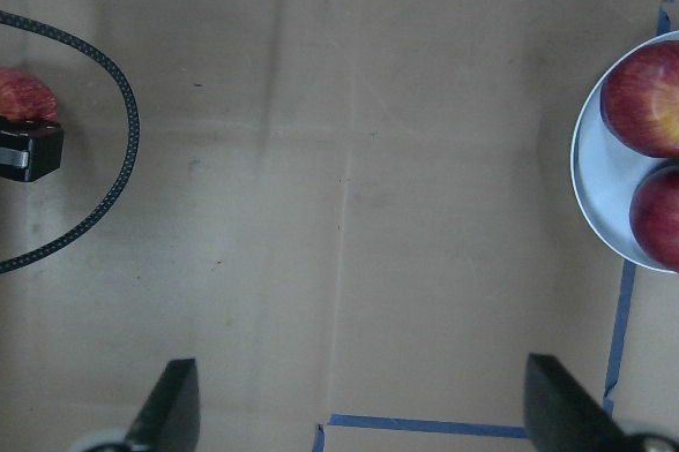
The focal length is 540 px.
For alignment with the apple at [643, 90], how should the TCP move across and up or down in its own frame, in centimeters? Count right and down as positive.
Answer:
[19.6, -9.5]
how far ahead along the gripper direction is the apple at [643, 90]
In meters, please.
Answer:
0.198
